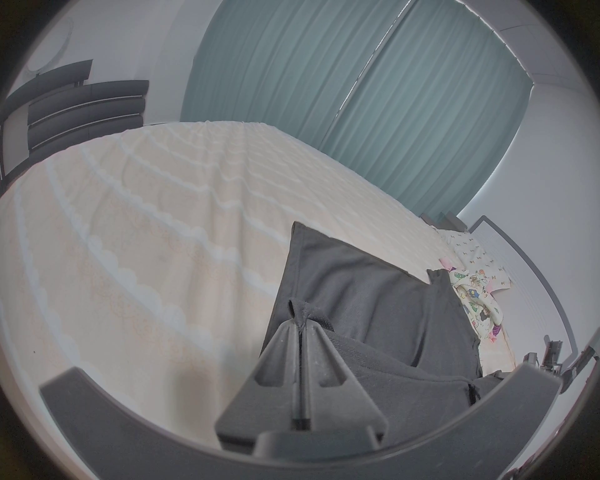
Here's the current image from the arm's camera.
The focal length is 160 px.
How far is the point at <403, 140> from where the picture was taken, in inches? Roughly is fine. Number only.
45
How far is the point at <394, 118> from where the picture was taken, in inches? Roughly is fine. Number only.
42
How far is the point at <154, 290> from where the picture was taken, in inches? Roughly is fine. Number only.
4
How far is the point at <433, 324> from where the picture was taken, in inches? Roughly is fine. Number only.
9
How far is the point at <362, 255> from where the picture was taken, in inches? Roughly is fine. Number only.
11
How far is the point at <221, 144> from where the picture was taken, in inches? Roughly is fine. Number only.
15
